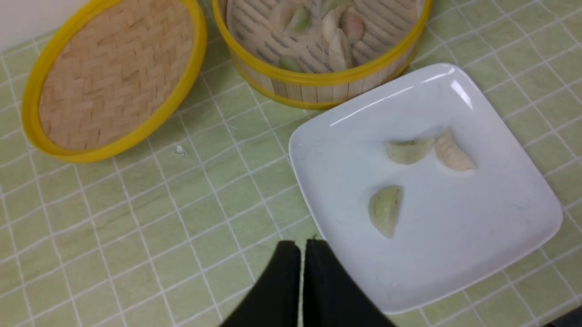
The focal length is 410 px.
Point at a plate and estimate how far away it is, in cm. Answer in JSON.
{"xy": [479, 217], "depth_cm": 44.2}
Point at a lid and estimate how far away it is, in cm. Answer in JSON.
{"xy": [116, 69], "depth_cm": 53.3}
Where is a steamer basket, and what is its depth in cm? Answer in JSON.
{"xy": [308, 91], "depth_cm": 46.4}
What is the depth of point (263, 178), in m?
0.48
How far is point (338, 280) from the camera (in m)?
0.09
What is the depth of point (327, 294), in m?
0.09
